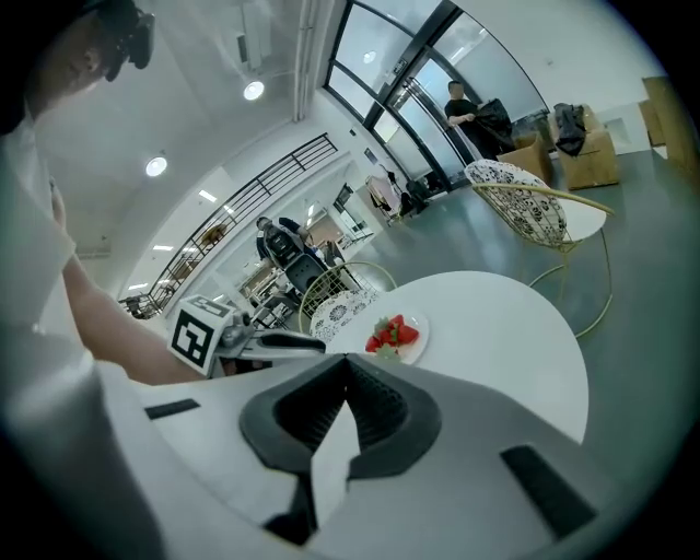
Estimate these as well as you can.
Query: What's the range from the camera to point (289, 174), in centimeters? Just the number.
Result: 422.0
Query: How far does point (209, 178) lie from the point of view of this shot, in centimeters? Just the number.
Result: 364.4
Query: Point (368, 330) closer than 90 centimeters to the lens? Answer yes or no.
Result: yes
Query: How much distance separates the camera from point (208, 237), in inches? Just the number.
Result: 153.7
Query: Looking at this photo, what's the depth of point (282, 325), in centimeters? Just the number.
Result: 342.0
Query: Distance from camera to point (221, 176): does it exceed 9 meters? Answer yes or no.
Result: no
